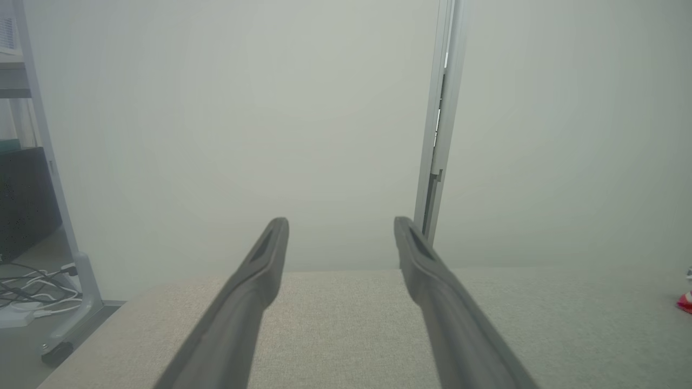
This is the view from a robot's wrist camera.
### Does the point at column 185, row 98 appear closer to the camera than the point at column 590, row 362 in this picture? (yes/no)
no

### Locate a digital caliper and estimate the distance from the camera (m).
This photo doesn't show any digital caliper.

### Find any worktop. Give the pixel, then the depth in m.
column 335, row 324, 0.323m

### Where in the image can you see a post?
column 441, row 135

